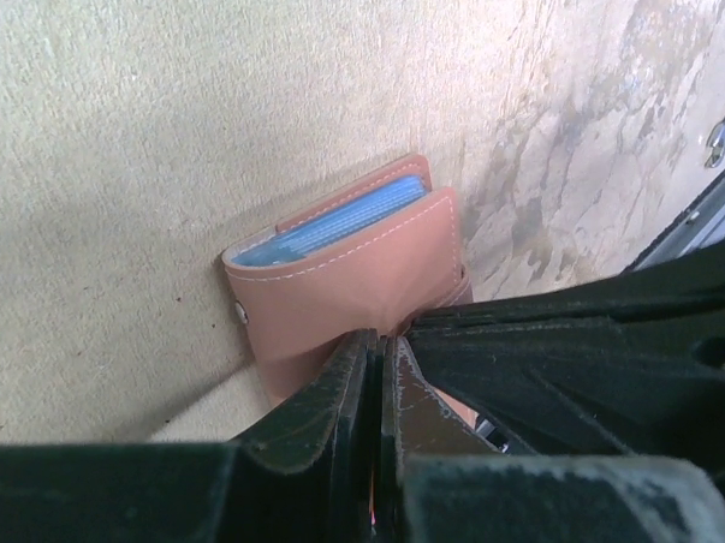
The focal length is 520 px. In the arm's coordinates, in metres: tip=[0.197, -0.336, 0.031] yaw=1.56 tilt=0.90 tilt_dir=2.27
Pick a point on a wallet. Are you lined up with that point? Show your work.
Wallet: at (354, 266)
Where the gripper would land if lowered straight down: (327, 318)
Gap right in the image ≈ -0.007 m (measured in the arm's xy plane; from this camera angle, the point appears right of the landing spot)
Gap up in the image ≈ 0.025 m
Image right, in the arm's axes = (cos(yaw), sin(yaw)) = (cos(1.56), sin(1.56)) = (0.011, 1.000)
Image up, in the arm's axes = (-sin(yaw), cos(yaw)) = (-1.000, 0.011)
Move = gap right × image right + gap up × image up = -0.007 × (0.011, 1.000) + 0.025 × (-1.000, 0.011) = (-0.025, -0.007) m
Target = tip + move = (0.197, -0.336) + (-0.025, -0.007) = (0.172, -0.343) m
Distance to move = √((-0.025)² + (-0.007)²) = 0.026 m
Lined up (within 0.02 m)? 0.026 ≥ 0.02, so no
